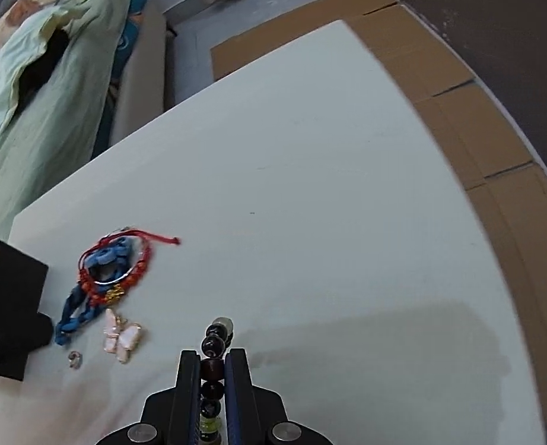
**Question:** Estimate the extra distance from the camera to the spot at pixel (6, 237) compared with the spot at pixel (115, 151).
**Answer:** 6.1 cm

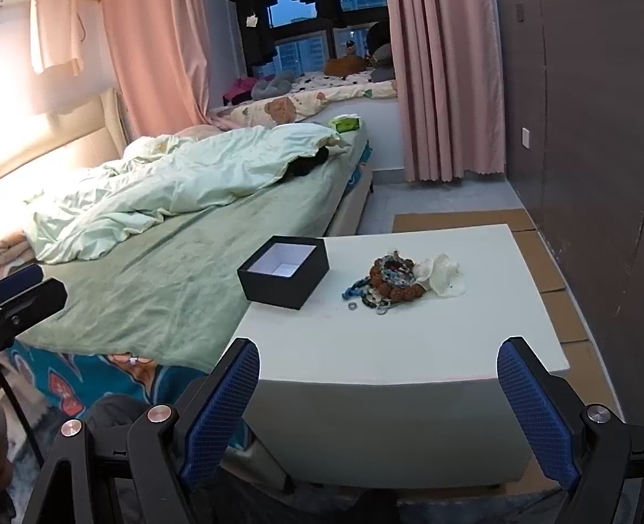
**Question:** Estimate the extra distance from the camera to the spot at pixel (249, 91) compared with the spot at pixel (441, 285).
**Answer:** 199.9 cm

